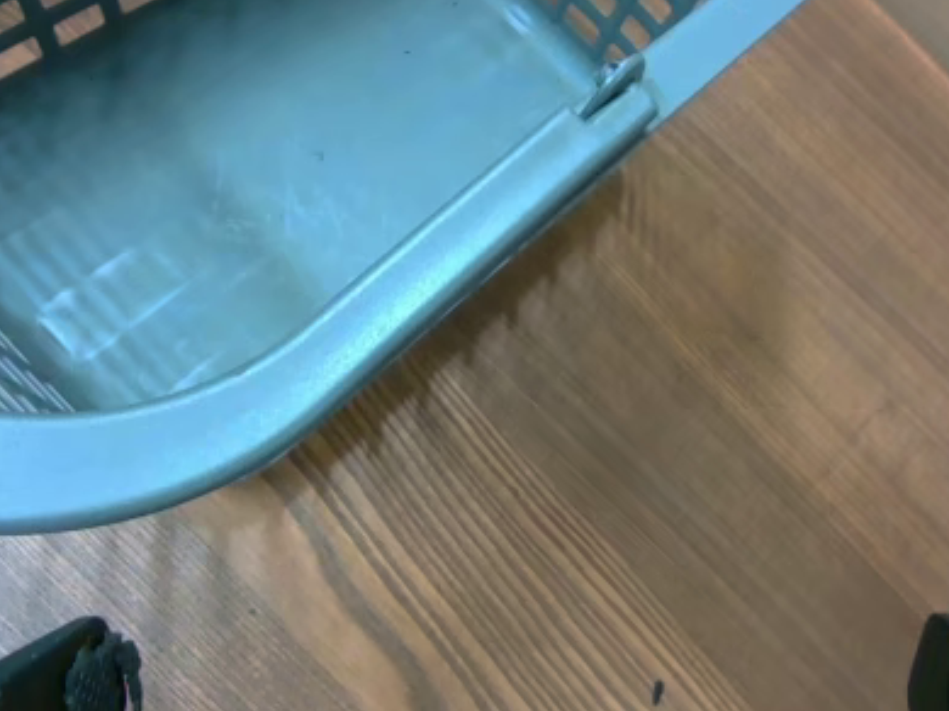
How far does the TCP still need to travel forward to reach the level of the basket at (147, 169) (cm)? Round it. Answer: 35
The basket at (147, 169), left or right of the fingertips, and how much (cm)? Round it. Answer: left: 20
